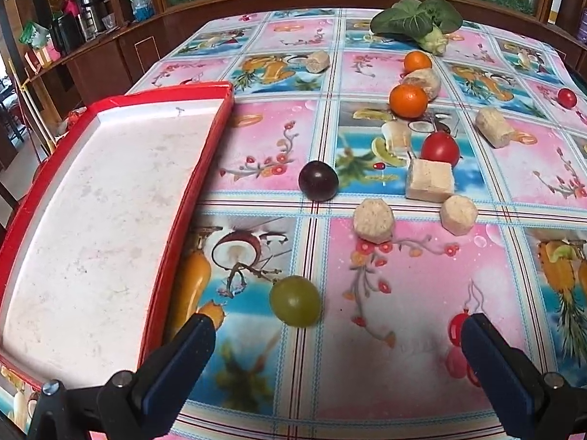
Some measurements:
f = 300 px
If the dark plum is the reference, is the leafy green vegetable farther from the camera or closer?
Farther.

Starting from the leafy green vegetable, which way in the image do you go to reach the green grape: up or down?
Down.

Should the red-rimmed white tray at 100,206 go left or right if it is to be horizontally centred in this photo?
Right.

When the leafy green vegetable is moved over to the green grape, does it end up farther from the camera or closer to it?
Closer.

